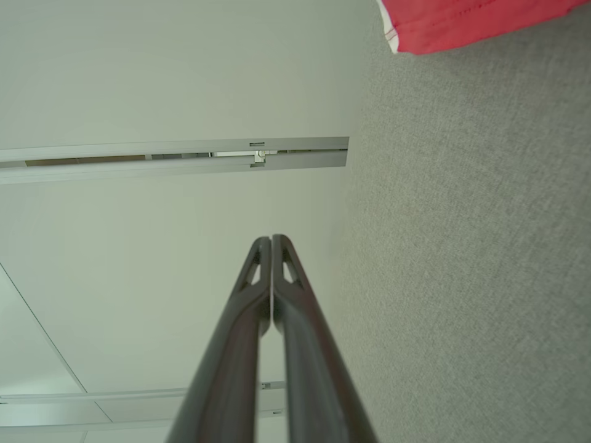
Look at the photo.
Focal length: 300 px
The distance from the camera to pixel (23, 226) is 28.4 in.
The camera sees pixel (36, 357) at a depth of 38.7 in.
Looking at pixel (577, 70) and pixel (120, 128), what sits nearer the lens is pixel (577, 70).
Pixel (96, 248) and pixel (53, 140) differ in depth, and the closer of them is pixel (53, 140).
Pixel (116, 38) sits 21.9 in from the camera.
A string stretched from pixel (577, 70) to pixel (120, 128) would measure 29.3 in.
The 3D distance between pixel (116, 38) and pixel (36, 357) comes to 44.5 in.
